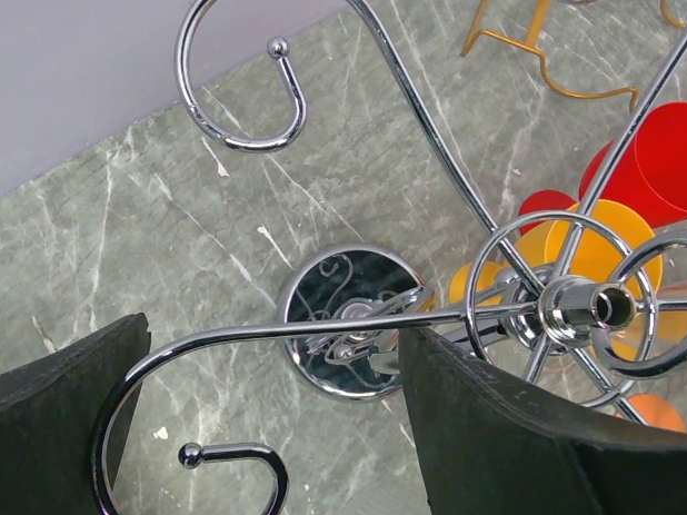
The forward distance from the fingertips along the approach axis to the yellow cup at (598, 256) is 15 cm.
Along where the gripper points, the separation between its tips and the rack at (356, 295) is 19 cm.
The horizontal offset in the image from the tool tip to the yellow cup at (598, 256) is 23 cm to the right.
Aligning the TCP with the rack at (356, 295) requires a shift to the right.
